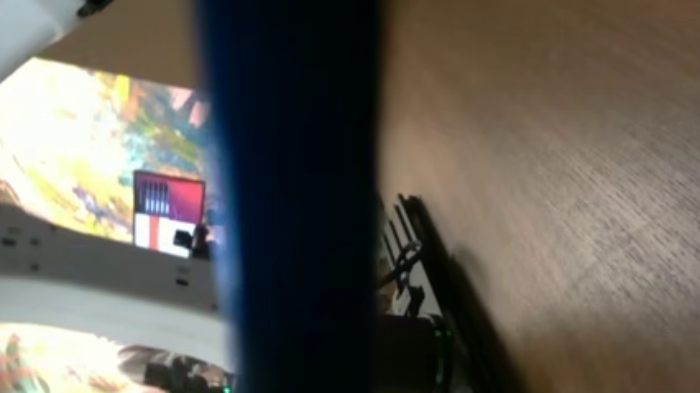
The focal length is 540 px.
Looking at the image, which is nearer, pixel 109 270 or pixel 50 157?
pixel 109 270

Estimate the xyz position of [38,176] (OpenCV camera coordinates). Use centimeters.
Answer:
(-151.5, -9.8, 245.1)

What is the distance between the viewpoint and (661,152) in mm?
289

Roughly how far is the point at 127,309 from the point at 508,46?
1.151 feet

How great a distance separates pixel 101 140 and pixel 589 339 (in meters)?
2.511

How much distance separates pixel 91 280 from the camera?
1.024ft

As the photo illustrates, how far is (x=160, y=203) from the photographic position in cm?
251.0

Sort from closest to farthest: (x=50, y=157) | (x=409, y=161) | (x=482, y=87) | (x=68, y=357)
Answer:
1. (x=482, y=87)
2. (x=409, y=161)
3. (x=50, y=157)
4. (x=68, y=357)

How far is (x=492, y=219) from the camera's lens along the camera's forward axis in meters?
0.431

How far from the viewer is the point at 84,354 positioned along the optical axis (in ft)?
9.983

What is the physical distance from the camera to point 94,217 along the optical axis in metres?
2.583

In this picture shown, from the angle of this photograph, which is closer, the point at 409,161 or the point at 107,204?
the point at 409,161

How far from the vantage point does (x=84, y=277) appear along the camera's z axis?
0.311 m

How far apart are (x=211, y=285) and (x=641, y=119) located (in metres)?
0.274

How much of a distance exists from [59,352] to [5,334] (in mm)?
323

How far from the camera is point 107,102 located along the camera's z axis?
7.723ft

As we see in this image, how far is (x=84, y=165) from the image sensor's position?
2465mm

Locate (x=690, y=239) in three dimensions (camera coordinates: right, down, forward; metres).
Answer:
(0.159, 0.020, 0.265)

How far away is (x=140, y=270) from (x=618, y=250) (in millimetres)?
284

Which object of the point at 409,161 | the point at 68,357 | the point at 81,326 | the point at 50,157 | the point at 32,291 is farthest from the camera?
the point at 68,357

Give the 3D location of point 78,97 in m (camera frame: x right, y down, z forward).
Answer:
(-1.238, -0.450, 2.319)

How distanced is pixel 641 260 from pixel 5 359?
360.9 centimetres

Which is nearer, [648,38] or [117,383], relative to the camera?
[648,38]
